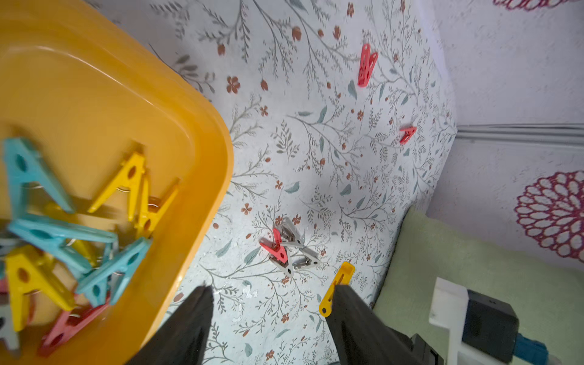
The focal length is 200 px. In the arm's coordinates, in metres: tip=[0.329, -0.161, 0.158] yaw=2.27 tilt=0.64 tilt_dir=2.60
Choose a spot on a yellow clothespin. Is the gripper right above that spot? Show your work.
Yellow clothespin: pixel (128, 178)
Where the gripper would land: (214, 222)
Error right in the picture ≈ -0.051 m
Error up in the picture ≈ 0.031 m
Picture right, in the arm's axes = (cos(yaw), sin(yaw)) = (cos(2.27), sin(2.27)) = (-0.644, 0.765)
Picture up, in the arm's axes = (-sin(yaw), cos(yaw)) = (-0.765, -0.644)
Move = error right × picture right + error up × picture up = -0.051 × (-0.644, 0.765) + 0.031 × (-0.765, -0.644) = (0.009, -0.059) m
Goal = tip + move = (0.329, -0.161) + (0.009, -0.059) = (0.338, -0.220) m
Length of the move = √(0.009² + (-0.059)²) = 0.060 m
Lined up (within 0.02 m)? 0.060 ≥ 0.02, so no
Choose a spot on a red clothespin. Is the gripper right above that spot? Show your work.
Red clothespin: pixel (368, 58)
Where the gripper would land: (214, 222)
Error right in the picture ≈ 0.280 m
Error up in the picture ≈ 0.162 m
Picture right, in the arm's axes = (cos(yaw), sin(yaw)) = (cos(2.27), sin(2.27)) = (-0.644, 0.765)
Picture up, in the arm's axes = (-sin(yaw), cos(yaw)) = (-0.765, -0.644)
Move = error right × picture right + error up × picture up = 0.280 × (-0.644, 0.765) + 0.162 × (-0.765, -0.644) = (-0.304, 0.110) m
Goal = tip + move = (0.329, -0.161) + (-0.304, 0.110) = (0.025, -0.051) m
Length of the move = √((-0.304)² + 0.110²) = 0.323 m
Lined up (within 0.02 m)? 0.323 ≥ 0.02, so no
